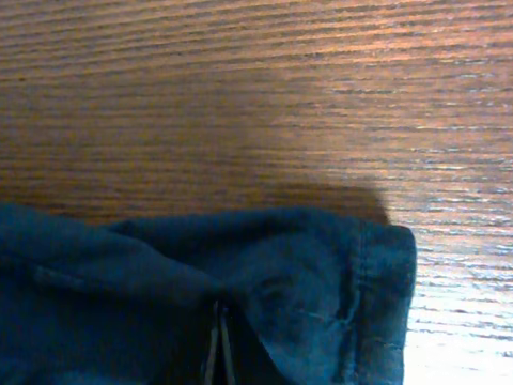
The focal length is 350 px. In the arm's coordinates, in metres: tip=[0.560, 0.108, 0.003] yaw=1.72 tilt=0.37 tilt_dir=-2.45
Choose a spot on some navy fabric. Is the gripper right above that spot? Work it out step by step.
Navy fabric: at (32, 297)
Where the gripper would land: (221, 308)
Gap right in the image: about -0.062 m
Gap up in the image: about -0.002 m
Image right, in the arm's axes = (cos(yaw), sin(yaw)) = (cos(1.72), sin(1.72)) = (-0.149, 0.989)
Image up, in the arm's axes = (-sin(yaw), cos(yaw)) = (-0.989, -0.149)
Move = gap right * image right + gap up * image up = -0.062 * (-0.149, 0.989) + (-0.002) * (-0.989, -0.149) = (0.011, -0.061) m
Target = tip + move = (0.560, 0.108) + (0.011, -0.061) = (0.571, 0.047) m
Distance to move = sqrt(0.011^2 + (-0.061)^2) = 0.062 m
Lined up (within 0.02 m)? 0.062 >= 0.02, so no
